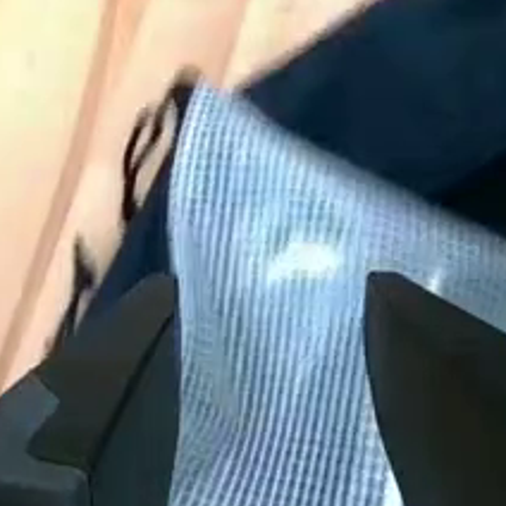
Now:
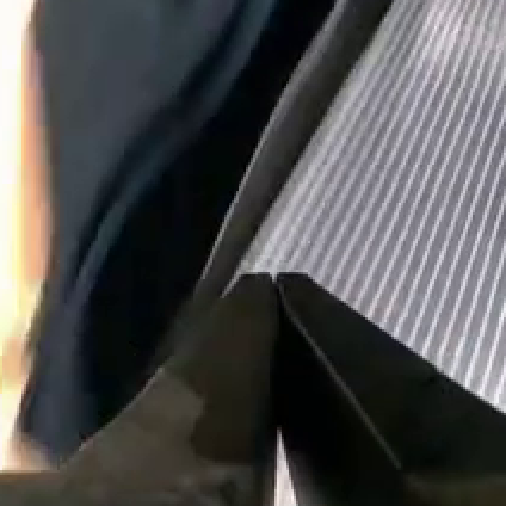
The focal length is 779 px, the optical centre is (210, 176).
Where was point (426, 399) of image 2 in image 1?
on the gripper
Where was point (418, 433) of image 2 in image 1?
on the gripper
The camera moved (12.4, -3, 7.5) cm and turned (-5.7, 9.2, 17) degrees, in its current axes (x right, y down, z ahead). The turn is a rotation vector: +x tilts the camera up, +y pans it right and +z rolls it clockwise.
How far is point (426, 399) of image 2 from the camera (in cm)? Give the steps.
In image 1: it moves with the camera, so can't triangulate
Estimated depth ~ 6.8 cm
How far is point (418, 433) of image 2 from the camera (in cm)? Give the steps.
In image 1: it moves with the camera, so can't triangulate
Estimated depth ~ 6.3 cm
